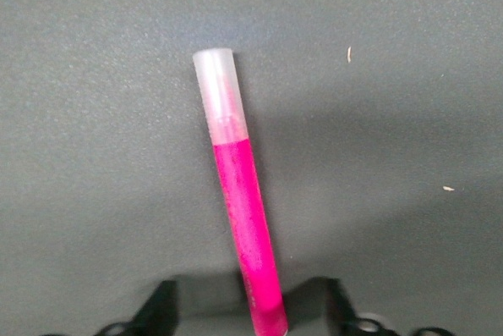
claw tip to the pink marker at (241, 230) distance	5.0 cm
